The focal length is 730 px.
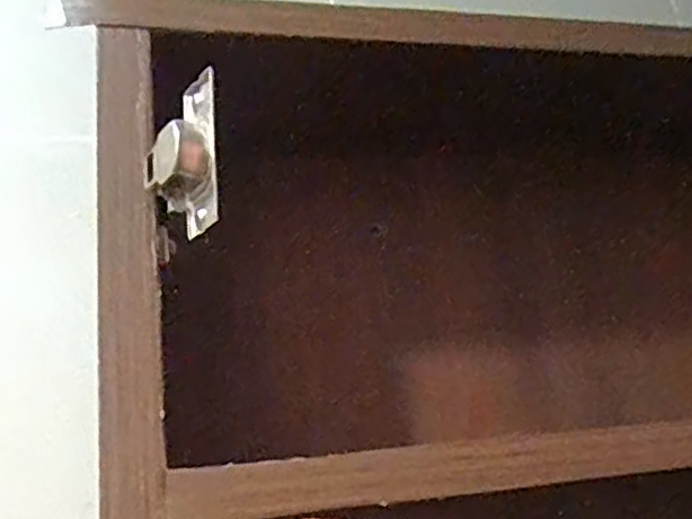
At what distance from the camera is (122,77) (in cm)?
31.2

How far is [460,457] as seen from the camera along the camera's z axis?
295mm

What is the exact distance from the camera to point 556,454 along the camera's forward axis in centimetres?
30.2

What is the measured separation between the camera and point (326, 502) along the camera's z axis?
0.908 feet

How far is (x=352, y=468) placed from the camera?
0.924ft

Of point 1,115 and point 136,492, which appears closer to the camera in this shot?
point 136,492

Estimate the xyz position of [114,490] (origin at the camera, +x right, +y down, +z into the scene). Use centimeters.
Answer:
(-8.3, 8.3, 26.3)

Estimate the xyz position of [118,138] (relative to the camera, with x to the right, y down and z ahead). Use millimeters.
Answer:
(-94, -50, 304)

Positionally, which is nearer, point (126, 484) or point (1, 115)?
point (126, 484)

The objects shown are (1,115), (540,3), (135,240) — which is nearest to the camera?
(135,240)

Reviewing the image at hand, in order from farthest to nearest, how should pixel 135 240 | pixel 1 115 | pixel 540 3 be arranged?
pixel 540 3
pixel 1 115
pixel 135 240

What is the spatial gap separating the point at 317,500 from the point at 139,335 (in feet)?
0.30

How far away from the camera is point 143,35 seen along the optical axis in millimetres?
320

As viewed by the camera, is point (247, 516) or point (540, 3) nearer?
point (247, 516)

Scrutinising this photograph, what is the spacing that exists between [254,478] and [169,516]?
0.03 metres

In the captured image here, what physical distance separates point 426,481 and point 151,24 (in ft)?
0.74

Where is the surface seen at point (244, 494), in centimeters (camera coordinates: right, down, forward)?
(-3.8, 8.8, 27.4)

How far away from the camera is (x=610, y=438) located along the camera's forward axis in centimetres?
30.9

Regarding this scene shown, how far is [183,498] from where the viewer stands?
0.27 meters

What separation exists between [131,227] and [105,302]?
0.03 metres

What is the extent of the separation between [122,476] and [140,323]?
57mm

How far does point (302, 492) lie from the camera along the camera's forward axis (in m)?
0.28

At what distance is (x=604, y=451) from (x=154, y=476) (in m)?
0.18
